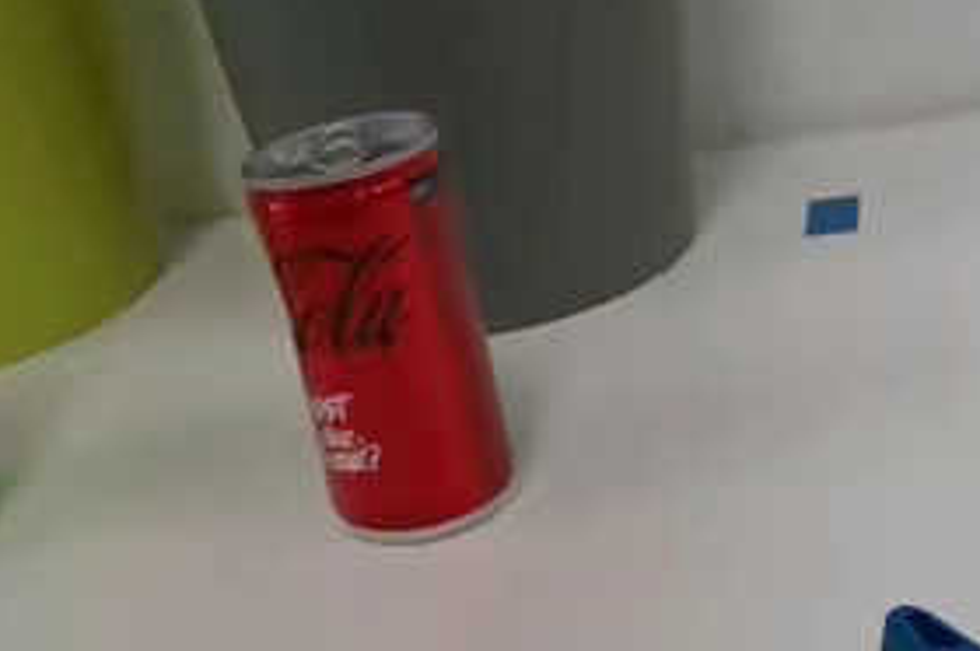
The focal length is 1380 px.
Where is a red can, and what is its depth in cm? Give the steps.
Location: (397, 369)
Edge pixels: (331, 125), (431, 537)
Size in the image = sqrt((431 - 331)**2 + (537 - 125)**2) = 424 px
Real size ~ 11.3 cm
Distance from the camera = focal length * real size / size in the image = 1380 * 11.3 / 424 = 36.8 cm
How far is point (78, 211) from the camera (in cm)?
58.1
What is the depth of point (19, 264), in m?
0.566
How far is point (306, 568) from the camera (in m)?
0.371
